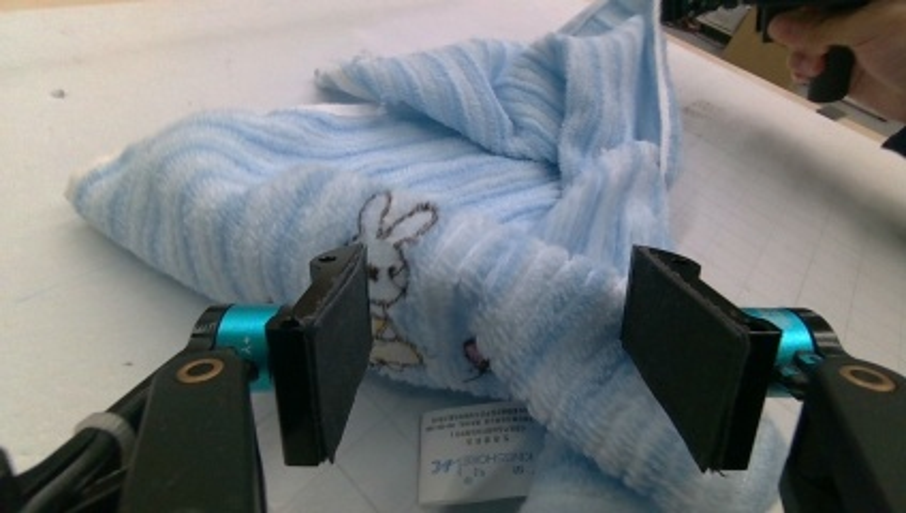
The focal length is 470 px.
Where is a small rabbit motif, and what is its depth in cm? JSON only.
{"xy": [392, 229], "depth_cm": 11.8}
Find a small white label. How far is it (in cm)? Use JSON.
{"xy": [481, 439], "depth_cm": 14.1}
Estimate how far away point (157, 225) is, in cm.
14.7
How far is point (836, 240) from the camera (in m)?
0.282
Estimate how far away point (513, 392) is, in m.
0.117
